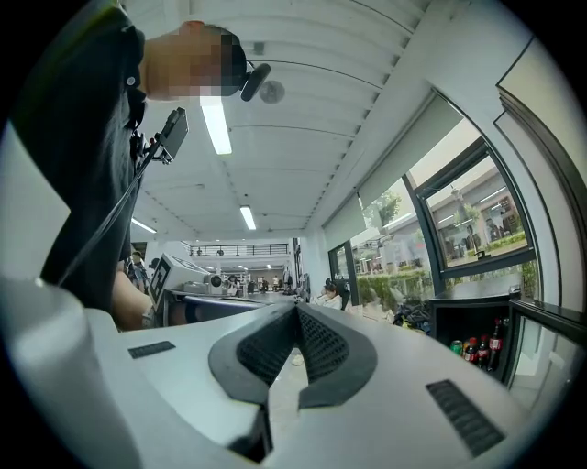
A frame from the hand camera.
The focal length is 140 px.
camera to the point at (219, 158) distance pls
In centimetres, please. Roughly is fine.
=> 161 centimetres
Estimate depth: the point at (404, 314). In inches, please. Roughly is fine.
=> 44 inches
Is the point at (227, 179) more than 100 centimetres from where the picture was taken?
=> Yep
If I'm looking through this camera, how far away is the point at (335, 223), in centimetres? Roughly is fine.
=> 295 centimetres
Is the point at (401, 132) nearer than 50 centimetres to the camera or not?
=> Nope
